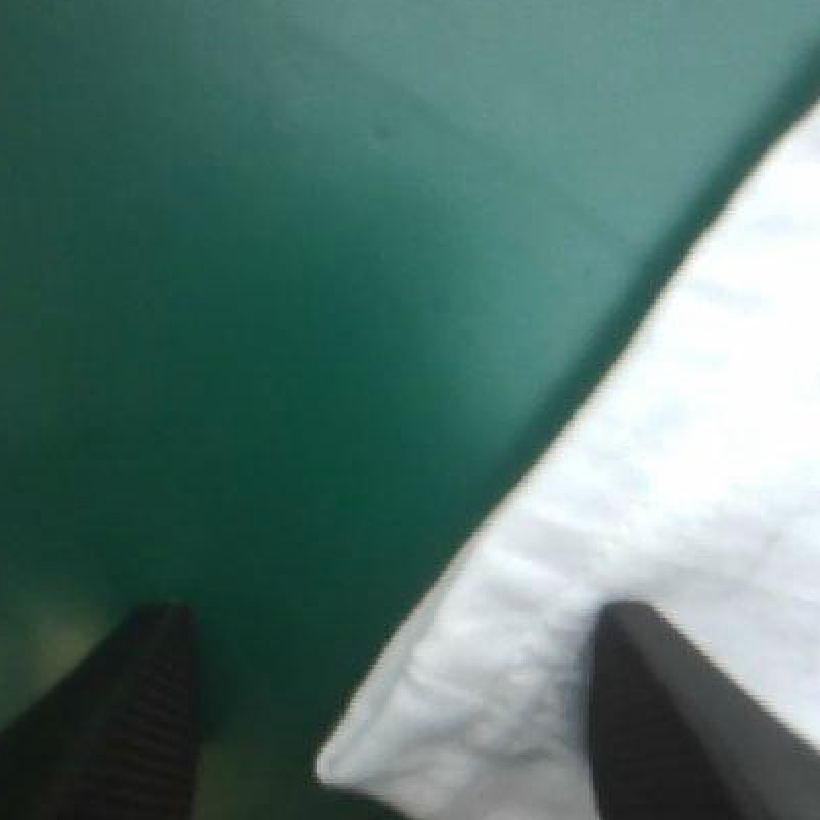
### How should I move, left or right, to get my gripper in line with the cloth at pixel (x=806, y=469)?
right

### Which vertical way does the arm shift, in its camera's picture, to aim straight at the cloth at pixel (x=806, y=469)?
up

